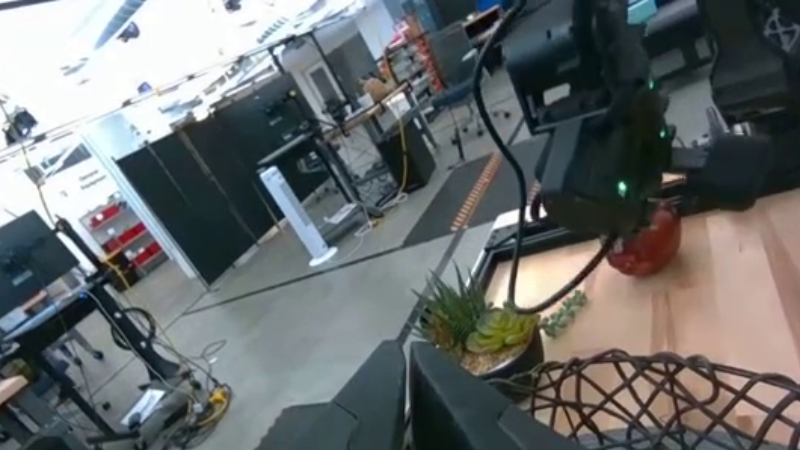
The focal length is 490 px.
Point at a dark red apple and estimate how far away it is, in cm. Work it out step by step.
Location: (640, 255)
Edge pixels: (621, 272), (679, 220)
Size in pixels = √((679 − 621)² + (272 − 220)²) = 78 px
Physical size ≈ 7.9 cm
Distance from the camera = focal length × physical size / size in pixels = 490 × 7.9 / 78 = 49.6 cm
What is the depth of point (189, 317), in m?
5.054
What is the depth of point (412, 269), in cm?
321.0
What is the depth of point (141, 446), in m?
3.003
